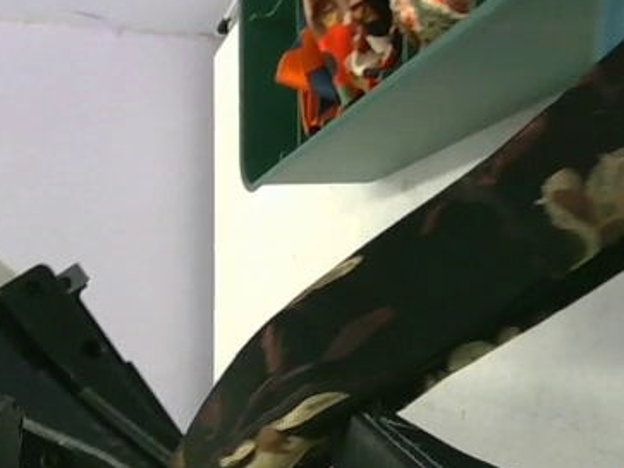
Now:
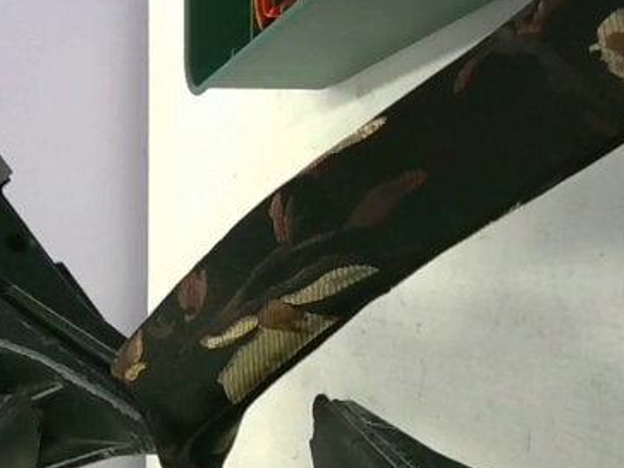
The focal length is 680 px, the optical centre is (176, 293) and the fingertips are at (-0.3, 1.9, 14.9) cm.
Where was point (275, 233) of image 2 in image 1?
[268, 363]
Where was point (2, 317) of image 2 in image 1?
[75, 418]
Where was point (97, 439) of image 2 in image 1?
out of view
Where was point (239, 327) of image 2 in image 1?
[242, 449]
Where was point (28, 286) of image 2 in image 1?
[99, 389]
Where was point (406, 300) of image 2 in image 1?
[452, 389]
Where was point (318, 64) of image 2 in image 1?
[362, 163]
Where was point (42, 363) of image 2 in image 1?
[108, 463]
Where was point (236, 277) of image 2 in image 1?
[240, 402]
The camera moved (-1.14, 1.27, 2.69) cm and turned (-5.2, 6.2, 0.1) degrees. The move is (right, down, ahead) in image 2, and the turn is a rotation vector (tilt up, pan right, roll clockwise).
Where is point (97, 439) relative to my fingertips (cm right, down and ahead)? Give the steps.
Match in image 1: out of view, so can't triangulate
Estimated depth: about 18.4 cm
Right of the camera = (x - centre x) * depth / focal length = (97 - 176) * 18.4 / 680 = -2.1 cm
Down from the camera = (y - centre y) * depth / focal length = (439 - 293) * 18.4 / 680 = 4.0 cm
From the fingertips = (right, down, depth) - fingertips = (-2.1, 4.0, 18.4) - (-0.3, 1.9, 14.9) = (-1.8, 2.1, 3.5) cm
Between the fingers? no
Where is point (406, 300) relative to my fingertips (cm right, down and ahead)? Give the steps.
Match in image 1: (452, 389)
Lens distortion: small
Corrected for the turn = (452, 389) rotated by (5.2, -6.2, -0.1) degrees = (368, 324)
Shift in x = 368 - 406 = -38 px
Pixels from centre = 368 - 176 = 192 px
Depth = (focal length * move right - pixels from centre * move ahead) / shift = (680 * (-1.14) - 192 * 2.69) / (-38) = (-775.2 - 516.48) / (-38) = -1291.68 / (-38) = 34.0 cm
Right of the camera = (x - centre x) * depth / focal length = (406 - 176) * 34.0 / 680 = 11.5 cm
Down from the camera = (y - centre y) * depth / focal length = (300 - 293) * 34.0 / 680 = 0.3 cm
From the fingertips = (right, down, depth) - fingertips = (11.5, 0.3, 34.0) - (-0.3, 1.9, 14.9) = (11.8, -1.6, 19.1) cm
Between the fingers? no
